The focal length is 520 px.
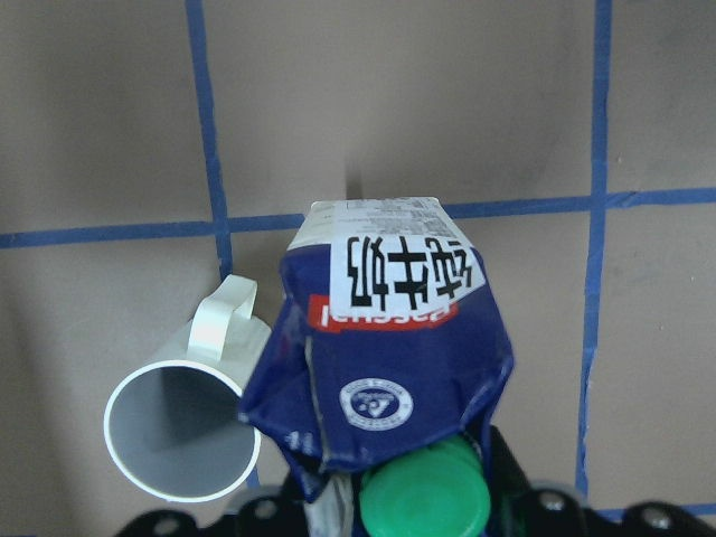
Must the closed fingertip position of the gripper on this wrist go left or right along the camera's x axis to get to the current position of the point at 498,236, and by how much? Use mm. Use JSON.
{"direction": "right", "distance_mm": 77}

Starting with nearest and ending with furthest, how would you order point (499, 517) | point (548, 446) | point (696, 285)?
point (499, 517) → point (696, 285) → point (548, 446)

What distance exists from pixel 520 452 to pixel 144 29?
379mm

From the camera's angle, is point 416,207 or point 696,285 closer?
point 416,207

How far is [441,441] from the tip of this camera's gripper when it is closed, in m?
0.041

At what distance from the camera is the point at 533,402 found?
369 mm

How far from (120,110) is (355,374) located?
27.1 cm

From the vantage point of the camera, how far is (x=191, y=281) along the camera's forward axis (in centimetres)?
34.8

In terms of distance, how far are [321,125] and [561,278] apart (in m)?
0.186

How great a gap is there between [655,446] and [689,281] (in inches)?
4.98

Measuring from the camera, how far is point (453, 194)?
33.3 centimetres

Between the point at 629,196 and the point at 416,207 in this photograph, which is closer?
the point at 416,207

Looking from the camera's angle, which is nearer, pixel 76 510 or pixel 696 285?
pixel 696 285

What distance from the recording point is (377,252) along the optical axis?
0.171 meters

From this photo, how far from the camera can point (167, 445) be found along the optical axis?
0.309m

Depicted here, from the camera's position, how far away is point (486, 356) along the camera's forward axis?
13.6cm

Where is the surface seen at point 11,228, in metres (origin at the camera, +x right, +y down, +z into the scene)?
(-0.232, -0.024, 0.339)

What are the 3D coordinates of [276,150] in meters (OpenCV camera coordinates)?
(-0.055, -0.072, 0.327)

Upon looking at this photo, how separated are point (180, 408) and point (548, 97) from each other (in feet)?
1.002

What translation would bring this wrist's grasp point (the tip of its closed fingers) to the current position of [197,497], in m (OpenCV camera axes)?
(-0.103, 0.067, 0.123)

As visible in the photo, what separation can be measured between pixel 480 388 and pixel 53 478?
1.281 feet

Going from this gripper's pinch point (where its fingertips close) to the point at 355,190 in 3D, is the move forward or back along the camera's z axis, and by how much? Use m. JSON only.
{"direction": "forward", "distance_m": 0.173}

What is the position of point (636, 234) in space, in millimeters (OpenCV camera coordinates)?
(178, -20, 339)

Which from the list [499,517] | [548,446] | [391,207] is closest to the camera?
[499,517]

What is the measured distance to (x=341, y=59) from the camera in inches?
12.33

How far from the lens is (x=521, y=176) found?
0.330 meters

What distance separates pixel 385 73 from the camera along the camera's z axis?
1.034 feet
